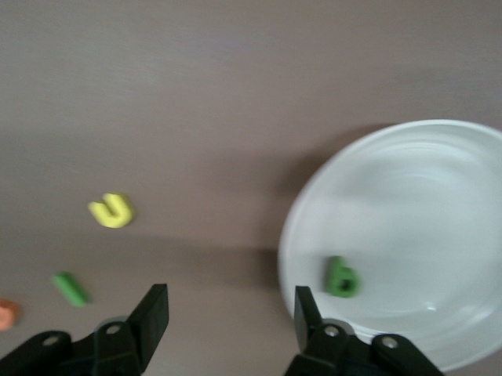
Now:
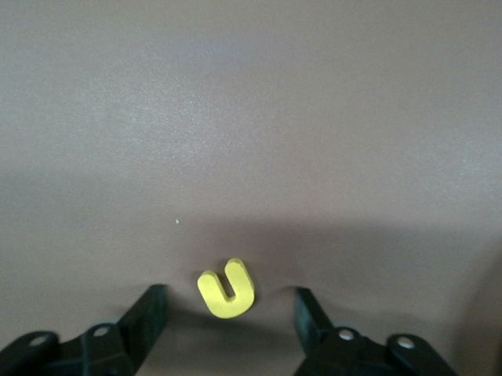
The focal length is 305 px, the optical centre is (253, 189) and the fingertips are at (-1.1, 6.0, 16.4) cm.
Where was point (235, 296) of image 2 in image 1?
[119, 215]
